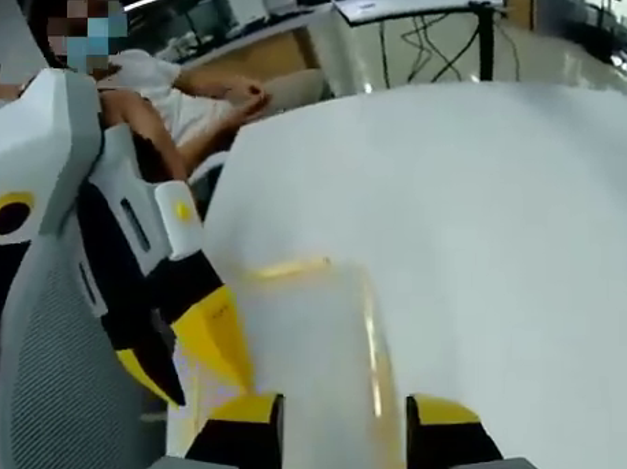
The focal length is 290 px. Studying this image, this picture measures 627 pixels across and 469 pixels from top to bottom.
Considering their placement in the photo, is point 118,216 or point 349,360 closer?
point 118,216

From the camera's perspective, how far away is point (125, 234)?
0.107 m

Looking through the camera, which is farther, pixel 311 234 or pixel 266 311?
pixel 311 234

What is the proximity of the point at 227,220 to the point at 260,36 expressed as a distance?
1606mm

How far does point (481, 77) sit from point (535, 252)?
59.6 centimetres

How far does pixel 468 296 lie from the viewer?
191 mm

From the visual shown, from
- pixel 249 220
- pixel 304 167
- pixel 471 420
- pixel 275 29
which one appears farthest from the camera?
pixel 275 29

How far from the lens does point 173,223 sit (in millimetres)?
104

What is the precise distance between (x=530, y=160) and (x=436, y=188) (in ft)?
0.419

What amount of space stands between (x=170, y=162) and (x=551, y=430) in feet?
0.921

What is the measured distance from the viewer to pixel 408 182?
0.921ft

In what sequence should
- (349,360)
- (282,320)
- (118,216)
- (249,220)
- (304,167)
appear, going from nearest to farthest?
(118,216) < (349,360) < (282,320) < (249,220) < (304,167)

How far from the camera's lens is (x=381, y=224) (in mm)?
258

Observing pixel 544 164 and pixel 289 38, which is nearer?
pixel 544 164

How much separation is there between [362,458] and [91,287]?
0.199 meters

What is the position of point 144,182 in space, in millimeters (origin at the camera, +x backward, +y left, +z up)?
(-100, 67, 22)

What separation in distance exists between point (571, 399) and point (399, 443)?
0.130m

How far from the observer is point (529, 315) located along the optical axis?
0.165m

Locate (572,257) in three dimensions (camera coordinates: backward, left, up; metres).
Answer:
(-0.175, -0.221, -0.012)

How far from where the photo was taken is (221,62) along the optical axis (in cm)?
152.6

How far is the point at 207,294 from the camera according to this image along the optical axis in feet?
0.366

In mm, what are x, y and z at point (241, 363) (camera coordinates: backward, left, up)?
(-112, 32, -54)

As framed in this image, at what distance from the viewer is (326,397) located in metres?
0.181
